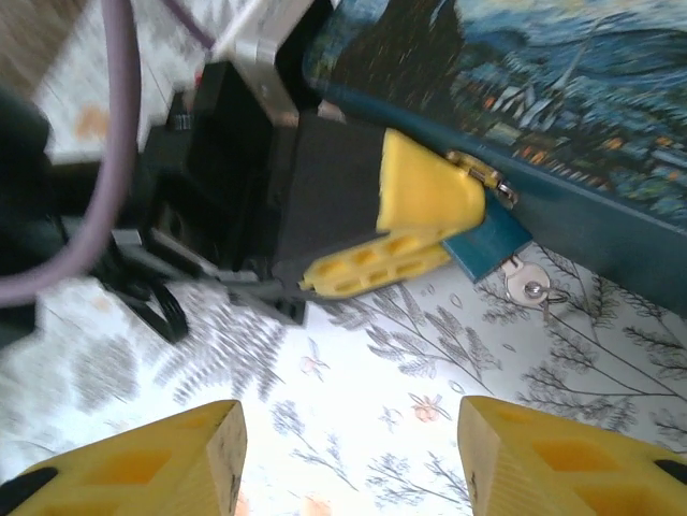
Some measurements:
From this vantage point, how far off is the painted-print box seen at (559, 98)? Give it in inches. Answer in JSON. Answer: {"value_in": 4.5}
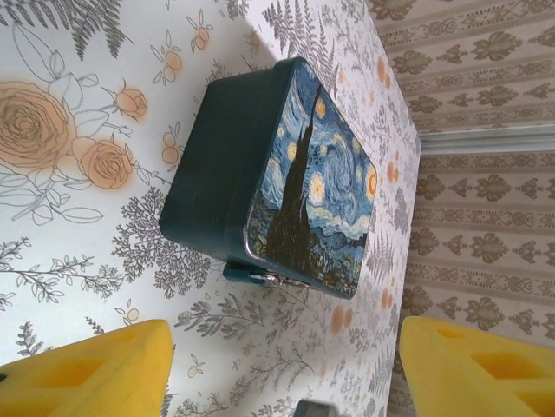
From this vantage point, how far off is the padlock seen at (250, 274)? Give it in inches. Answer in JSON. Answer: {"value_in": 10.0}
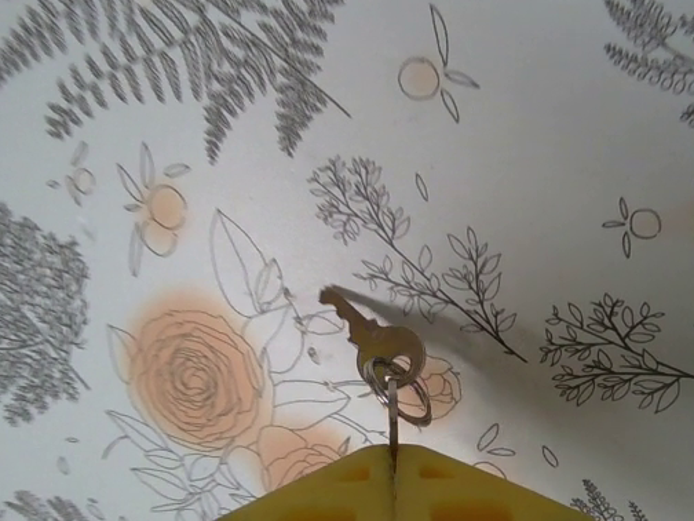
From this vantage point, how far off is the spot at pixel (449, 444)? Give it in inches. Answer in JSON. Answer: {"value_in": 4.7}
